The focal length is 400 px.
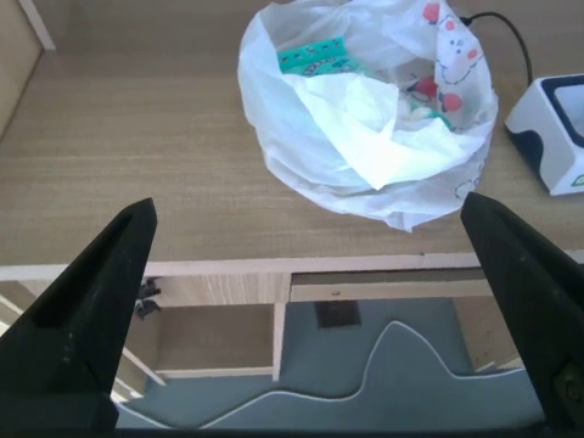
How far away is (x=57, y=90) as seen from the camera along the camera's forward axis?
0.473 metres

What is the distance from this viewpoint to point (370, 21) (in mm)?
492

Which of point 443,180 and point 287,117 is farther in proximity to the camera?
point 443,180

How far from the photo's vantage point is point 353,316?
1081 millimetres

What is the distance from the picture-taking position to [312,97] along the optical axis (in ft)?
1.126

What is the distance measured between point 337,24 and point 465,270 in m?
0.328

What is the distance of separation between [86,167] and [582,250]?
0.504 meters

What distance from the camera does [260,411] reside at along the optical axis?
3.049ft

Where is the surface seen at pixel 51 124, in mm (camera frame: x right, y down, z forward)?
(-273, -107, 441)

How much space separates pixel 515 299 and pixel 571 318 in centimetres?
2.0

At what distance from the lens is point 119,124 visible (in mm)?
447

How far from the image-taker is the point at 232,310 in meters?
0.912

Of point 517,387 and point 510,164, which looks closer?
point 510,164

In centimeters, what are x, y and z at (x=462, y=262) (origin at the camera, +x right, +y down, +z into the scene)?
(16.4, 4.2, 39.0)

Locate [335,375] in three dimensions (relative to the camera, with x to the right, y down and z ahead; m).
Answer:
(0.109, 0.392, 0.994)

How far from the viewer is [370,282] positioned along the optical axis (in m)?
0.471

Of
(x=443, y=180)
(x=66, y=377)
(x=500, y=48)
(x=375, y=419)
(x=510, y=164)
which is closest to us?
(x=66, y=377)

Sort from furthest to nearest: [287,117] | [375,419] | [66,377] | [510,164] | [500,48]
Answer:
[375,419]
[500,48]
[510,164]
[287,117]
[66,377]

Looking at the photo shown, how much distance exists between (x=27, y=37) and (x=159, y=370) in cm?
65.5

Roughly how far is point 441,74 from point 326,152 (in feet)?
0.723

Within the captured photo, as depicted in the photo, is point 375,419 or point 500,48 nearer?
point 500,48

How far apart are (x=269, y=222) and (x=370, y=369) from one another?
29.95 inches

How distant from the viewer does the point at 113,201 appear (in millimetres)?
389
